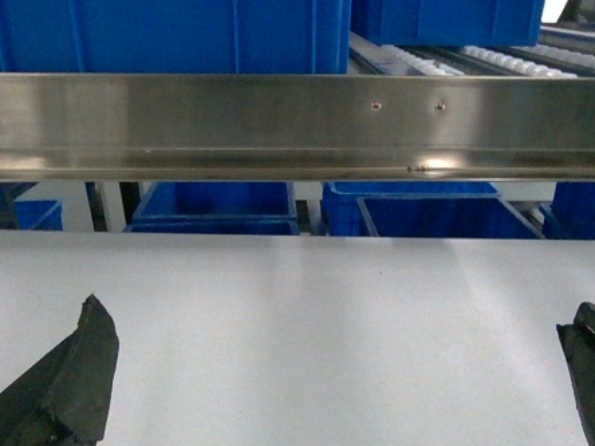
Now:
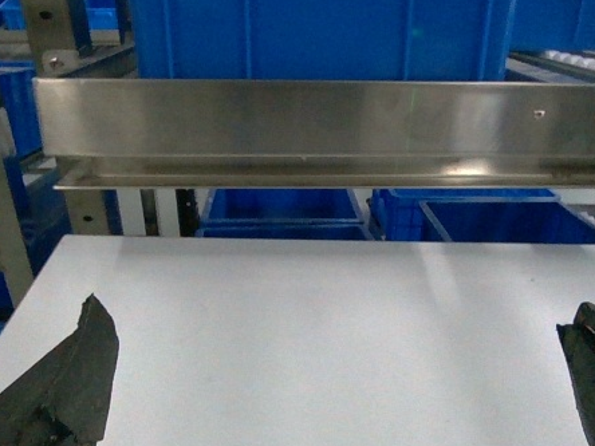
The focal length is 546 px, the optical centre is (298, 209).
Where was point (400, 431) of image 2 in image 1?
[190, 424]
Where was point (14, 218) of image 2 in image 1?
out of view
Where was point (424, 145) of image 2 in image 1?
[261, 138]
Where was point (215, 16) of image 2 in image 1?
[43, 10]
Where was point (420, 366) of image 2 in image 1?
[236, 359]
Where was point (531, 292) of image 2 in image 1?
[378, 286]
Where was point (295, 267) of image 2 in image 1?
[150, 261]
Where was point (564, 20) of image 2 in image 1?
[482, 15]
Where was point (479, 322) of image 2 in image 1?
[313, 315]
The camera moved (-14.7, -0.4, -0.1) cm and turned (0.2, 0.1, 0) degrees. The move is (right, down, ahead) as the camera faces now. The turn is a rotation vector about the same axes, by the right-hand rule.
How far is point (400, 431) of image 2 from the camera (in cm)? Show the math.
In image 1: (190, 424)
Lens distortion: small
With the camera's turn undone = (190, 424) rotated by (-0.2, -0.1, 0) degrees = (189, 426)
Disparity in x = 189 − 400 = -211 px
Pixels from centre = 189 − 298 = -109 px
Depth = (focal length × move right − pixels from centre × move ahead) / disparity = (546 × (-14.7) − (-109) × (-0.1)) / (-211) = (-8026.2 − 10.9) / (-211) = -8037.1 / (-211) = 38.1 cm
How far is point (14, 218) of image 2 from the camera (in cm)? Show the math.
In image 1: out of view, so can't triangulate
Depth by eye ≈ 66.4 cm
